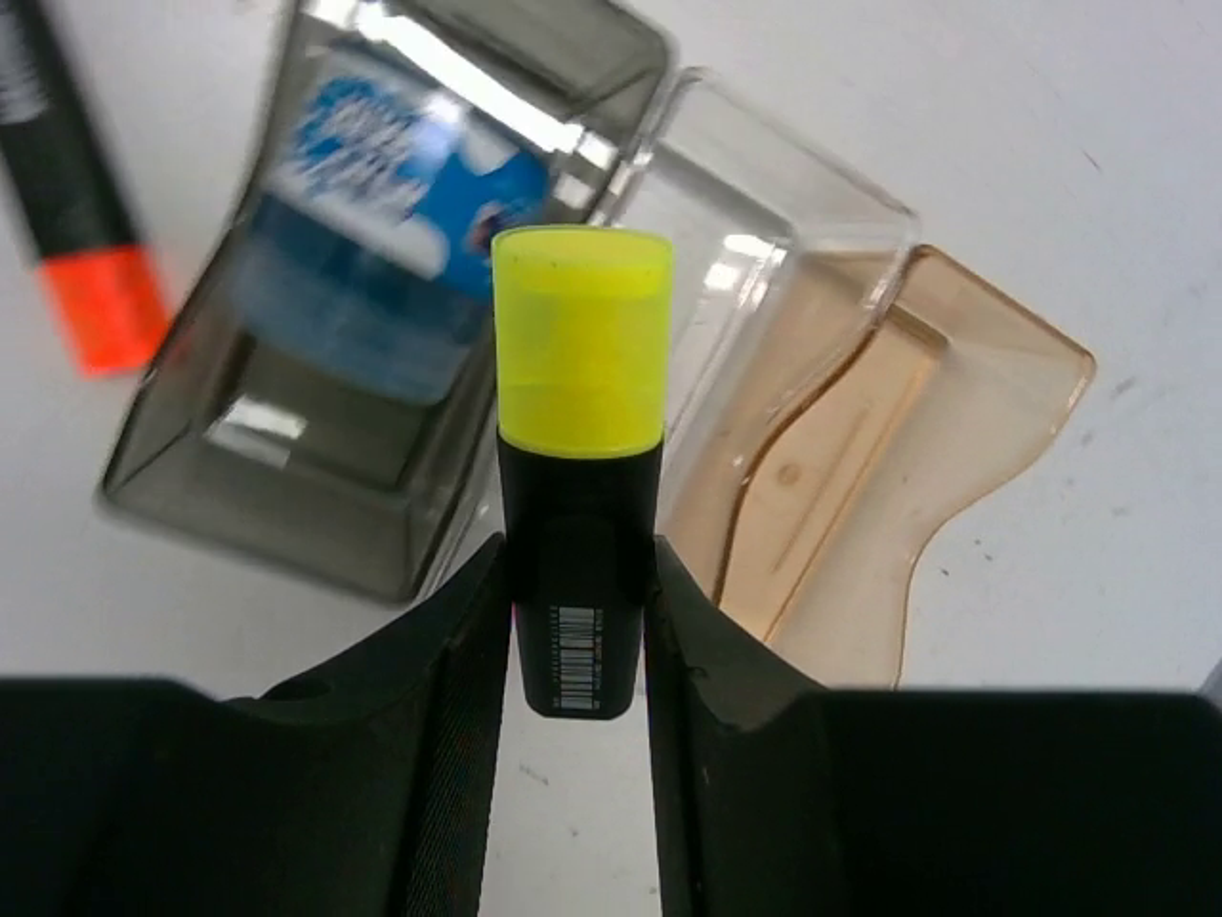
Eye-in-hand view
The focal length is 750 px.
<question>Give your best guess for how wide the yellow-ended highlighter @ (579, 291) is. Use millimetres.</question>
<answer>27 mm</answer>
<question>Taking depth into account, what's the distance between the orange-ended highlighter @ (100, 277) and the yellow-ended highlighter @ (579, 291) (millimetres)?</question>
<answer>171 mm</answer>
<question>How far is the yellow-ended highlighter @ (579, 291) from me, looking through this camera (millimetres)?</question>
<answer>106 mm</answer>
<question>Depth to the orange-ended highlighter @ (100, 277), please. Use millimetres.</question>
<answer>205 mm</answer>
